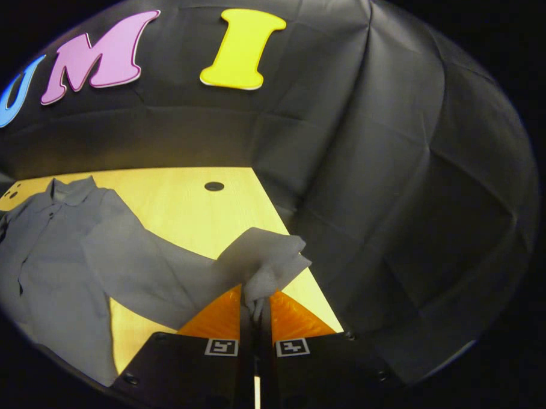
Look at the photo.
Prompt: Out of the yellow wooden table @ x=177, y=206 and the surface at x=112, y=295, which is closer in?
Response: the surface at x=112, y=295

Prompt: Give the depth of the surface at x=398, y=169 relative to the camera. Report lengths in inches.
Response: Approximately 15.4 inches.

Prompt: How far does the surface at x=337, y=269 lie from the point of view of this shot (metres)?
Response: Looks like 0.557 metres.

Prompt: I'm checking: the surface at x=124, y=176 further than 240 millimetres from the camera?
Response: Yes.

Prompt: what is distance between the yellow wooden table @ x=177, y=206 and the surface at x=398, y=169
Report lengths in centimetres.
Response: That's roughly 52.1 centimetres.

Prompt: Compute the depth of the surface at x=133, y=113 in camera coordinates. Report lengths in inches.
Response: The camera is 13.7 inches from the surface at x=133, y=113.

